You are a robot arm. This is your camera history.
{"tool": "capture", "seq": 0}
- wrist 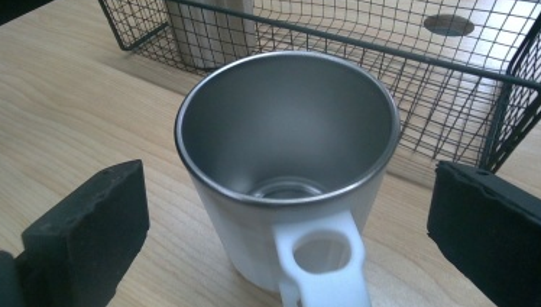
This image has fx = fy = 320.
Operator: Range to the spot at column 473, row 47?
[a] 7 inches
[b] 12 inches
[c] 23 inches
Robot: b
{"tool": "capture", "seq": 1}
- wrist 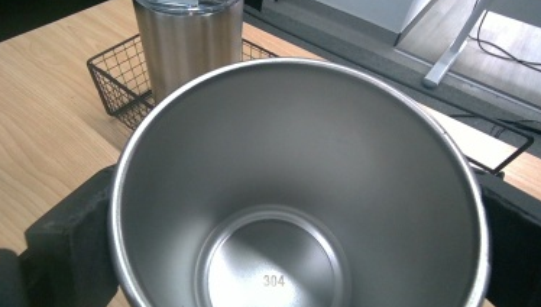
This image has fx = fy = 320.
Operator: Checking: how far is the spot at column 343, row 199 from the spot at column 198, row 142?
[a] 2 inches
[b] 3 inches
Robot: a
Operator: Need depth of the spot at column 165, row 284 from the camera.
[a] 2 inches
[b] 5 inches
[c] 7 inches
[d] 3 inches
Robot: d
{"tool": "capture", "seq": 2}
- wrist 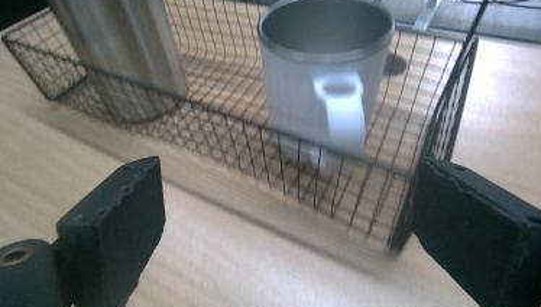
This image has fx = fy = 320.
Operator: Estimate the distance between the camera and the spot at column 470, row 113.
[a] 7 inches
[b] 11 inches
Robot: b
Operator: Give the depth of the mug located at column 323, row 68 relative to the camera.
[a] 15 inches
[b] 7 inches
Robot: b
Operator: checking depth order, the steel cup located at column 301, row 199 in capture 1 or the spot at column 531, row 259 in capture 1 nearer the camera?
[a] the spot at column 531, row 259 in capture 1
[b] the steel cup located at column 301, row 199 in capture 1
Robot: a
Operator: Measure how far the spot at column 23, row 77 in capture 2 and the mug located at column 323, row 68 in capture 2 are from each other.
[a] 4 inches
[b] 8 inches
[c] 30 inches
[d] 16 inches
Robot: d
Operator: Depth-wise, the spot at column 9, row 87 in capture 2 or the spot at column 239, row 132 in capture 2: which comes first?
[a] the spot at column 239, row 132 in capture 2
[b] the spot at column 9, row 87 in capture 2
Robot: a
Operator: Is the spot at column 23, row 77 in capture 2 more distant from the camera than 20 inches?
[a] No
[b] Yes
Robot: a
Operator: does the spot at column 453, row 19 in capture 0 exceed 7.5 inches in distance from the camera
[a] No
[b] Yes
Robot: b
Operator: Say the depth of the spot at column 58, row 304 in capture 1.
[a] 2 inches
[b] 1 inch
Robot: a
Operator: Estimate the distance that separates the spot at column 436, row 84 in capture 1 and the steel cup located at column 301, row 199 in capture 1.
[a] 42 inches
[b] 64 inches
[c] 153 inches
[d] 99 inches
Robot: b
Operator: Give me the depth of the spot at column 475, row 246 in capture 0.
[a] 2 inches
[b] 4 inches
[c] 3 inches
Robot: c
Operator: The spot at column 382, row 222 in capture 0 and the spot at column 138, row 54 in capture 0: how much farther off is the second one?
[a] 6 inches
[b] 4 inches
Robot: a
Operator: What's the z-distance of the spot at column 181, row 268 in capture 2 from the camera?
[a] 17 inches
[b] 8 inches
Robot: b
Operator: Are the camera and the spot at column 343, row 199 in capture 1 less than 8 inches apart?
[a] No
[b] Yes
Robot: b
